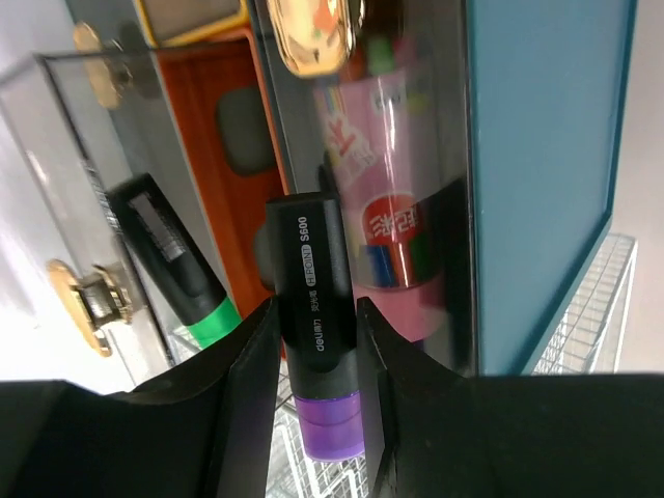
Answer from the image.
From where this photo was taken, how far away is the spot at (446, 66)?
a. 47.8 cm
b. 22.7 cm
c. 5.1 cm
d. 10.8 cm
d
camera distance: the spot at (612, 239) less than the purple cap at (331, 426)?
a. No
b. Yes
a
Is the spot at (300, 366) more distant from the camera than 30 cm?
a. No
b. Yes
a
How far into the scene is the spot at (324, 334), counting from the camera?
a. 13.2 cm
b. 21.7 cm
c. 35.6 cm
a
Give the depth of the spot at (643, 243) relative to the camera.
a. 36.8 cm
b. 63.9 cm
a
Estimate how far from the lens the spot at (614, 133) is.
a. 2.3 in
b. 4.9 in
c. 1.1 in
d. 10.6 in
d
